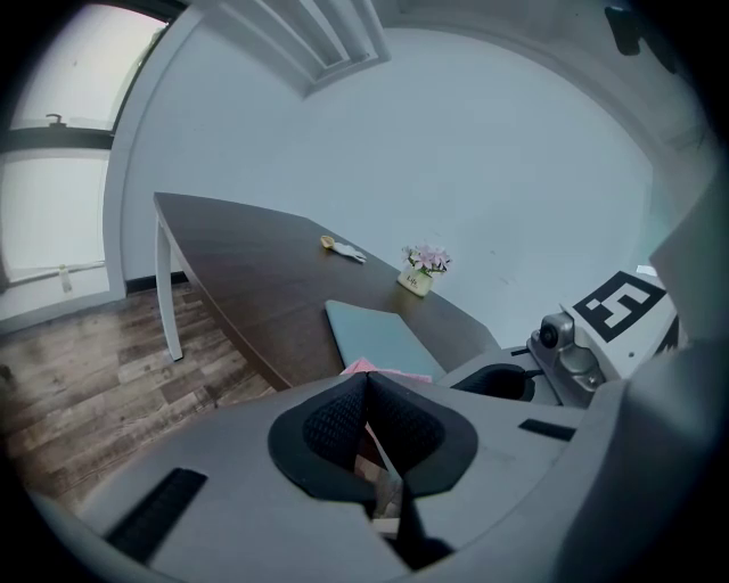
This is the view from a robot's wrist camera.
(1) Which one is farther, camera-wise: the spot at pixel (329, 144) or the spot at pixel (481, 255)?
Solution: The spot at pixel (329, 144).
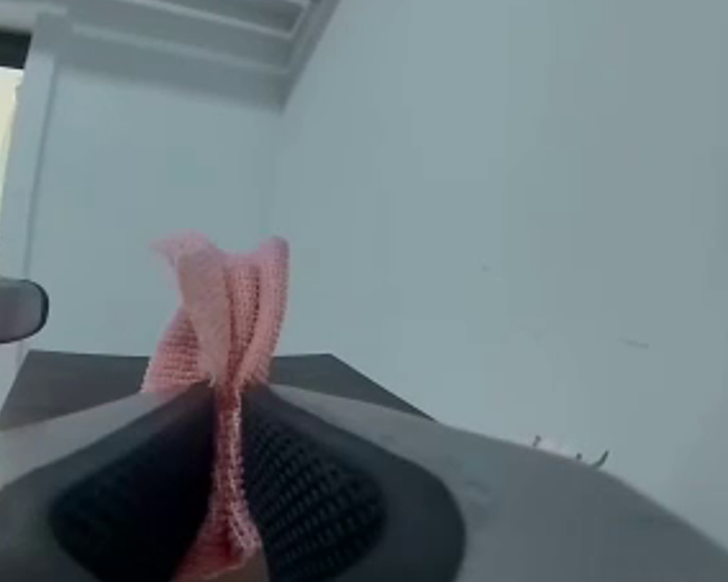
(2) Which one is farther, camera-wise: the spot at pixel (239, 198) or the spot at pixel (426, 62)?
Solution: The spot at pixel (239, 198).
